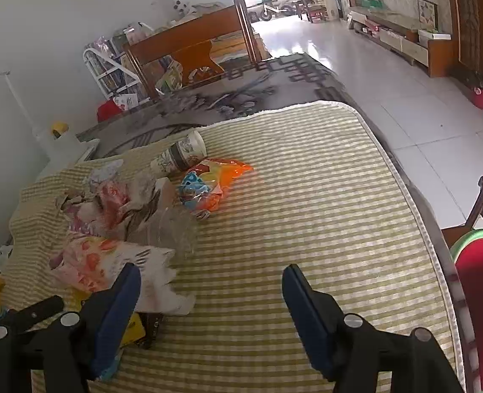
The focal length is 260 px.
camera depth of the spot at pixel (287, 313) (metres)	0.222
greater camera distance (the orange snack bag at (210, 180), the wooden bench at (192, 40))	wooden bench
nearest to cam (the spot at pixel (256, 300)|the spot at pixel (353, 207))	spot at pixel (256, 300)
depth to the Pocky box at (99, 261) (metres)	0.217
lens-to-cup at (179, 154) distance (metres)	0.391
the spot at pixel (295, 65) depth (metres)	0.617
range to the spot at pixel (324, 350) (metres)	0.070
